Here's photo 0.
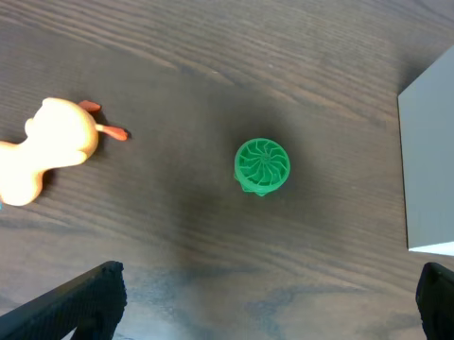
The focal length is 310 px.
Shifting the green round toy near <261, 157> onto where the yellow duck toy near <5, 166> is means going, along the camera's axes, 19 cm left, 1 cm down and 6 cm back.
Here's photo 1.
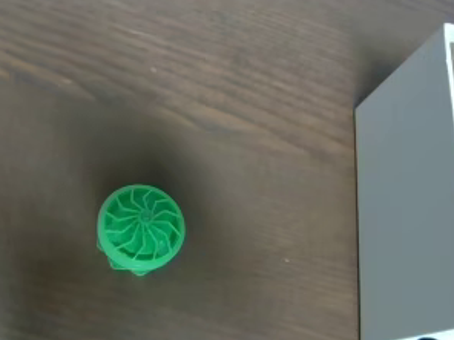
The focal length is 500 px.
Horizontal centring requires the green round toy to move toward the right.
